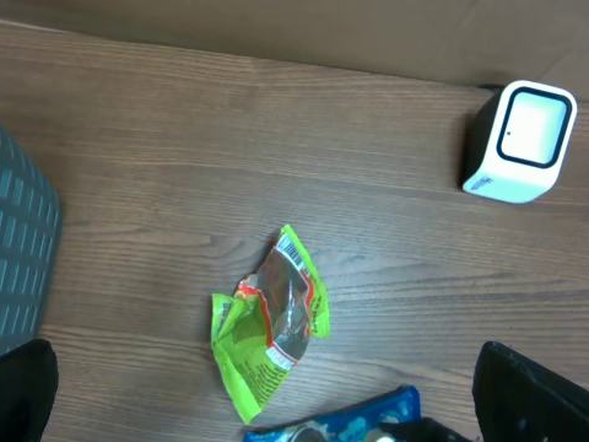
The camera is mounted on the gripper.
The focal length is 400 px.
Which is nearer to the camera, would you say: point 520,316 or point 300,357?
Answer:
Point 300,357
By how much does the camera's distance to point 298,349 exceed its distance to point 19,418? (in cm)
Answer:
33.1 cm
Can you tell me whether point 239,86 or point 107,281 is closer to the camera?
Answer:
Point 107,281
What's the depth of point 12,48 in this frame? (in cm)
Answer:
50.3 cm
